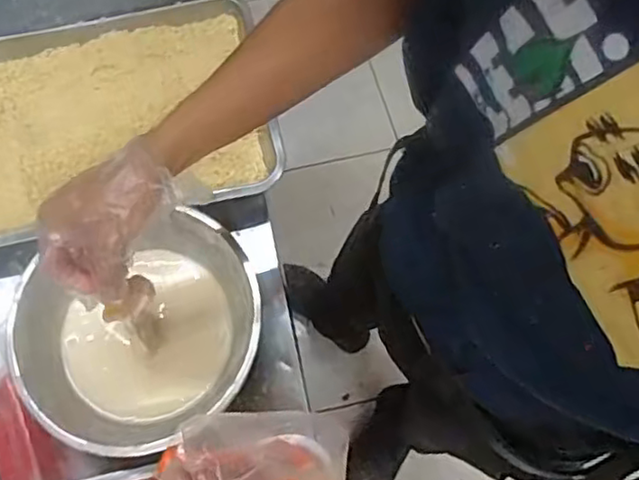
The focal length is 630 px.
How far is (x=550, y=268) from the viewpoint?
1.087 feet

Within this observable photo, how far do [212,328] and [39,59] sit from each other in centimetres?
41.0

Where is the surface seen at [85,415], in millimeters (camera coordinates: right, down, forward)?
(-220, 162, 589)

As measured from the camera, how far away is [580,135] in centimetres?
25.6

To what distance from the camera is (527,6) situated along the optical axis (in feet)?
0.81

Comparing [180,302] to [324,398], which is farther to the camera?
[324,398]

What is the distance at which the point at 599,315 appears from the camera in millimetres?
306

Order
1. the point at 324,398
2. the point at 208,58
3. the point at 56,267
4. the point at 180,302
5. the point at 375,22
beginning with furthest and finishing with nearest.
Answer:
the point at 324,398 → the point at 208,58 → the point at 180,302 → the point at 56,267 → the point at 375,22

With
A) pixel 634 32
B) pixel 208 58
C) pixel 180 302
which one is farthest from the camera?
pixel 208 58

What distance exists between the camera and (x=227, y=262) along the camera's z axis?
633 mm

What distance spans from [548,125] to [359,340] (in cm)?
120.1

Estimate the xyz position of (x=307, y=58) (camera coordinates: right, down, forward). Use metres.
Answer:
(-0.010, -0.136, 0.462)

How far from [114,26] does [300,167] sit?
35.90 inches

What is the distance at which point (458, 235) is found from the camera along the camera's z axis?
43.2 cm

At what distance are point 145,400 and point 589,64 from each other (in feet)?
1.68

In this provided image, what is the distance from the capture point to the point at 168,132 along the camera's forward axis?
0.47 m

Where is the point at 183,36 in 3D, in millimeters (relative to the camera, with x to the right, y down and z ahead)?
(-172, -256, 763)

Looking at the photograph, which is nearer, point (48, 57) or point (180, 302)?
point (180, 302)

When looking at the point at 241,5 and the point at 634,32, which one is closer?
the point at 634,32

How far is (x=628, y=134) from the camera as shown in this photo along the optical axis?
23.7cm

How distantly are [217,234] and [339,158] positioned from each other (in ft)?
3.51

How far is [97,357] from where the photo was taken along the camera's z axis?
0.62 metres

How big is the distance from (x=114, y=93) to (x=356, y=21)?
1.262ft
